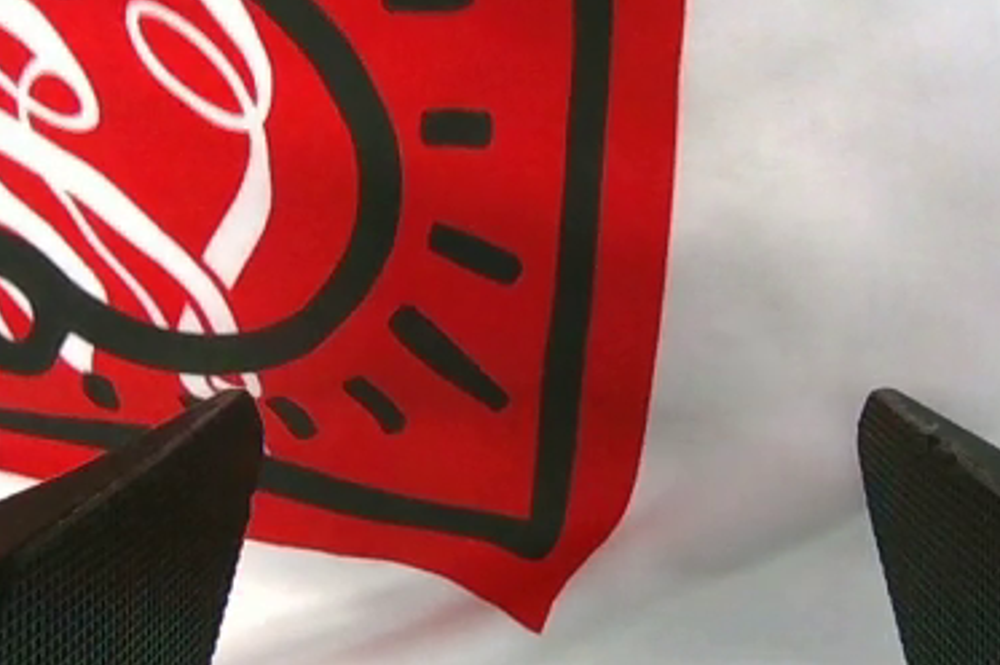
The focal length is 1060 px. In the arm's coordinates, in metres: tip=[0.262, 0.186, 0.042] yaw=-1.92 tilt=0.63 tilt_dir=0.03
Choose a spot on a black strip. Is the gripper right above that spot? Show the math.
Black strip: at (432, 347)
Where the gripper would land: (609, 340)
Offset right in the image ≈ -0.032 m
Offset up in the image ≈ -0.004 m
Image right, in the arm's axes = (cos(yaw), sin(yaw)) = (cos(-1.92), sin(-1.92)) = (-0.342, -0.940)
Image up, in the arm's axes = (-sin(yaw), cos(yaw)) = (0.940, -0.342)
Move = offset right * image right + offset up * image up = -0.032 * (-0.342, -0.940) + (-0.004) * (0.940, -0.342) = (0.007, 0.031) m
Target = tip + move = (0.262, 0.186) + (0.007, 0.031) = (0.269, 0.217) m
Distance to move = sqrt(0.007^2 + 0.031^2) = 0.032 m
Lined up (within 0.02 m)? 0.032 >= 0.02, so no
